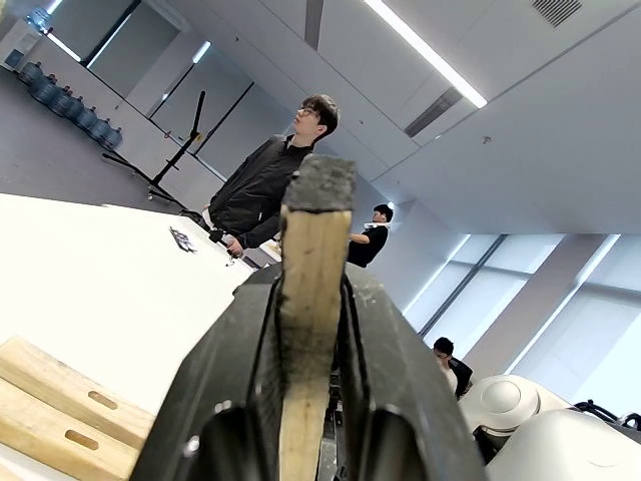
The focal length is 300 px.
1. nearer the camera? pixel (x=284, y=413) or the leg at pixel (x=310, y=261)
The leg at pixel (x=310, y=261).
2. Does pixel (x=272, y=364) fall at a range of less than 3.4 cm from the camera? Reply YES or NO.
NO.
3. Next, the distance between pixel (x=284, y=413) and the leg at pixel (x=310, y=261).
5.0 cm.
